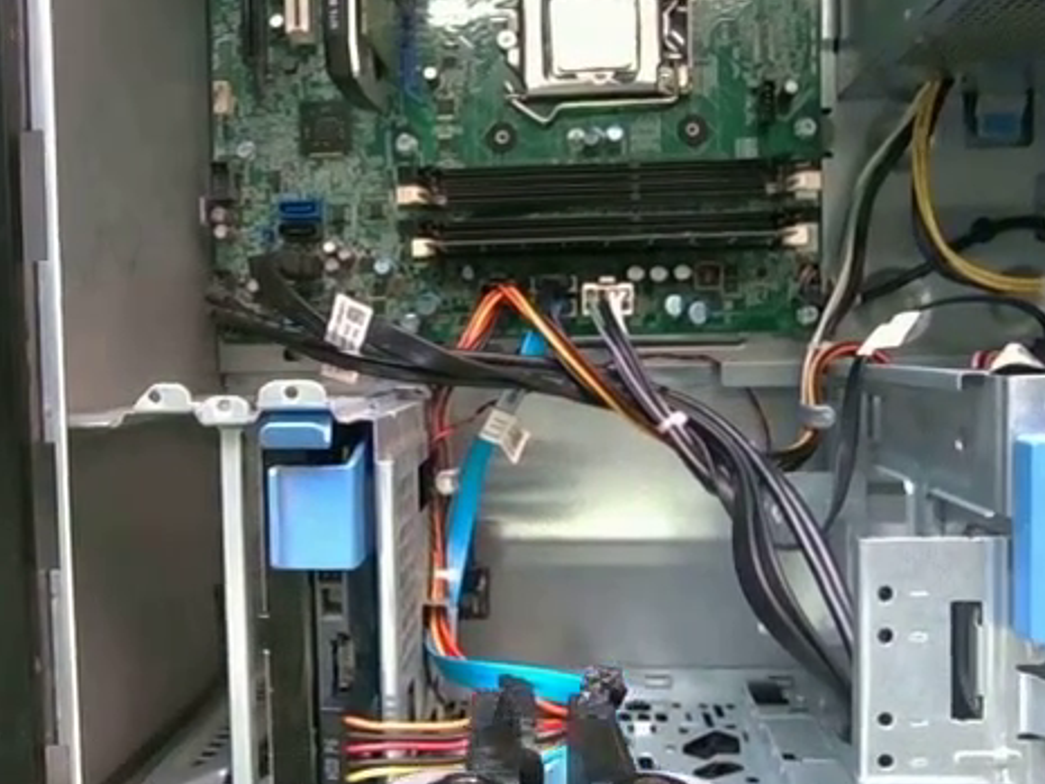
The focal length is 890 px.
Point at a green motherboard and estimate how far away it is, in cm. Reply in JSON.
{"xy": [518, 55], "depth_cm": 35.4}
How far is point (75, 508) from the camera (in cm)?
26.5
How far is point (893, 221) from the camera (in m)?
0.35
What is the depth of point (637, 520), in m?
0.38
